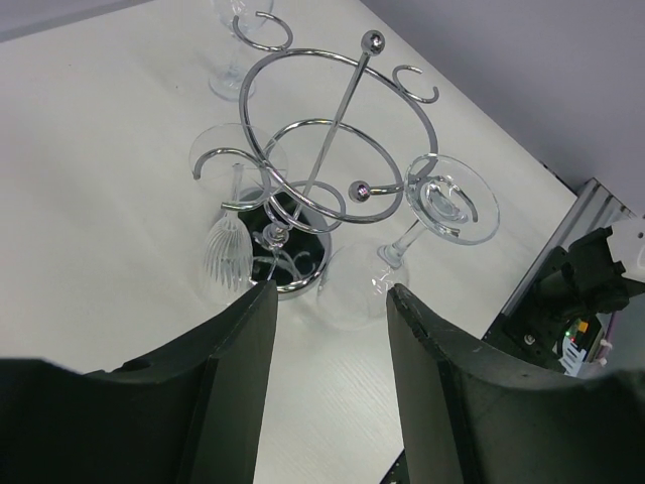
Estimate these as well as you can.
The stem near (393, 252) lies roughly 0.172 metres from the fingertips.
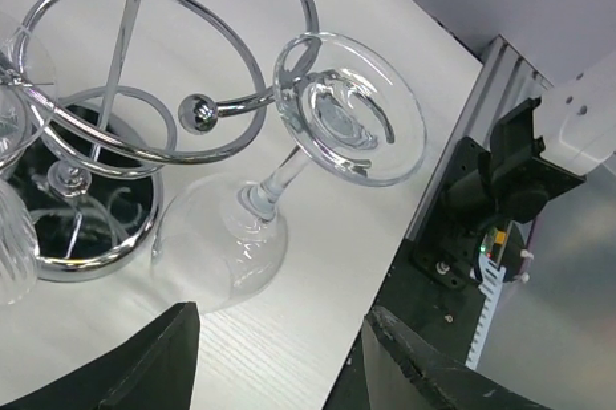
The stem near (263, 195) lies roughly 0.124 metres from the fingertips.
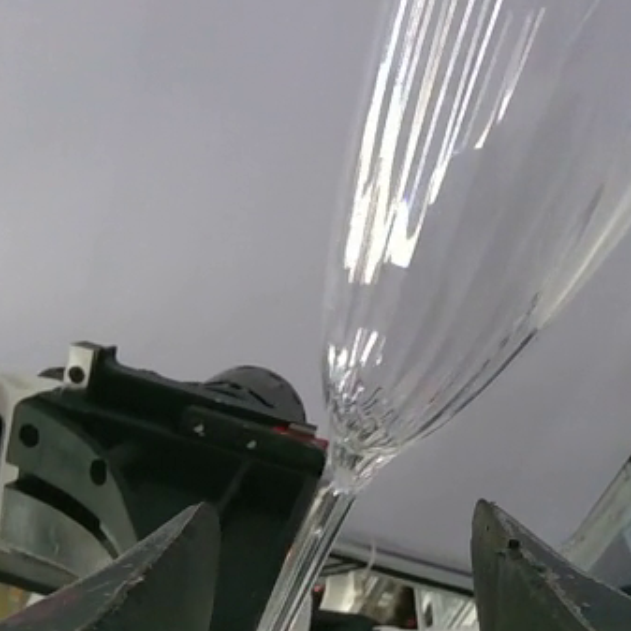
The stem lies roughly 0.043 metres from the fingertips.
